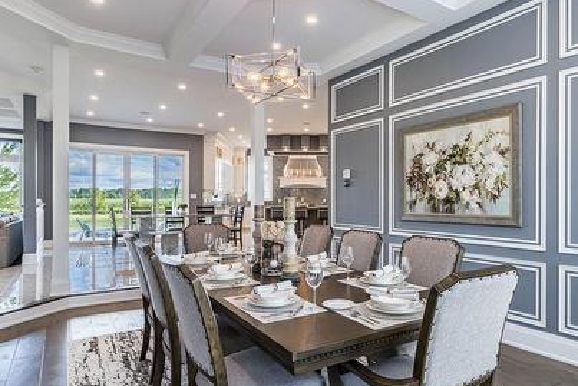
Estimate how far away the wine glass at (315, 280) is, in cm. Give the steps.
Opposite edges: (314, 263), (316, 303)
Real size ≈ 19.3 cm
Size in pixels = √((316 - 314)² + (303 - 263)²) = 40 px
Focal length ≈ 380 px
Distance = focal length × real size / size in pixels = 380 × 19.3 / 40 = 183.3 cm
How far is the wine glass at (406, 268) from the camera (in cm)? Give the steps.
Opposite edges: (402, 256), (407, 281)
Real size ≈ 13.7 cm
Size in pixels = √((407 - 402)² + (281 - 256)²) = 25 px
Distance = focal length × real size / size in pixels = 380 × 13.7 / 25 = 208.2 cm
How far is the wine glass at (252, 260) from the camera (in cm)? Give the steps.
Opposite edges: (249, 248), (253, 274)
Real size ≈ 19.5 cm
Size in pixels = √((253 - 249)² + (274 - 248)²) = 26 px
Distance = focal length × real size / size in pixels = 380 × 19.5 / 26 = 285.0 cm
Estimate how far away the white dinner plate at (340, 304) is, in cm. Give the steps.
Opposite edges: (321, 304), (354, 304)
Real size ≈ 16.2 cm
Size in pixels = 354 - 321 = 33 px
Distance = focal length × real size / size in pixels = 380 × 16.2 / 33 = 186.5 cm
